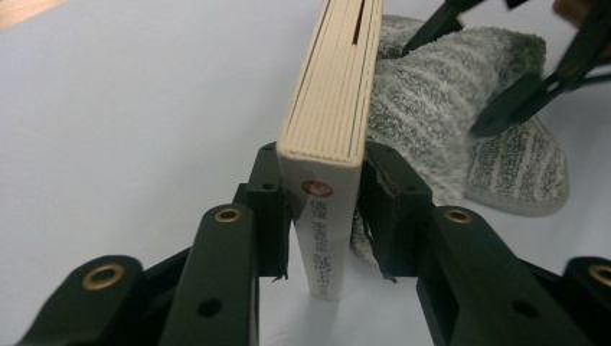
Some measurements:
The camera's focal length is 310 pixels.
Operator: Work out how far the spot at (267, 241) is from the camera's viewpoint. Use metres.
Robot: about 0.085 m
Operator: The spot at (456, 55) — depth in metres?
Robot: about 0.153 m
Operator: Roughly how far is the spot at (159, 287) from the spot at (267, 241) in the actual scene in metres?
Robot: about 0.028 m
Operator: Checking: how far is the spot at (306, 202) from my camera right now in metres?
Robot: about 0.086 m
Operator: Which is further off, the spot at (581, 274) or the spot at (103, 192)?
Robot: the spot at (103, 192)
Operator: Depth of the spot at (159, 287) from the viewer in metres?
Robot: about 0.069 m
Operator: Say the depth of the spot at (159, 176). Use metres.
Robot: about 0.203 m
